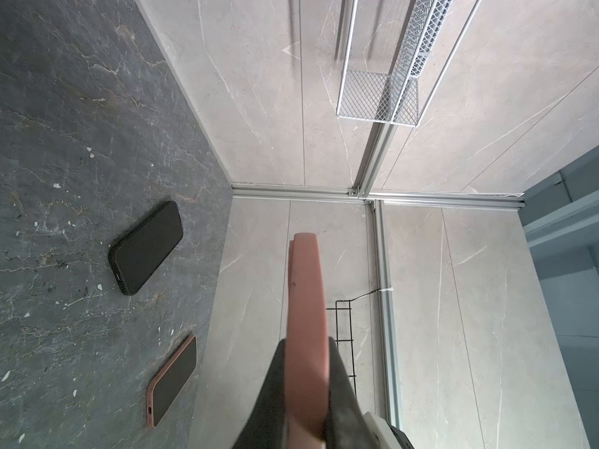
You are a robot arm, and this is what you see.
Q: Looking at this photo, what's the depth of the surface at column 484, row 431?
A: approximately 61.0 cm
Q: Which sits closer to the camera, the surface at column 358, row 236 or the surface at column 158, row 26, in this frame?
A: the surface at column 158, row 26
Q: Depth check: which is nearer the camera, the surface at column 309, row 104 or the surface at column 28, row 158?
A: the surface at column 28, row 158
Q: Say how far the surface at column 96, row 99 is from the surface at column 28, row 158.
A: approximately 10.1 cm
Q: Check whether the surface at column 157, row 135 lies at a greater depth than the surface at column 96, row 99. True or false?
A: true
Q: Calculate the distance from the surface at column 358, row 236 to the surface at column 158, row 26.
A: approximately 66.8 cm
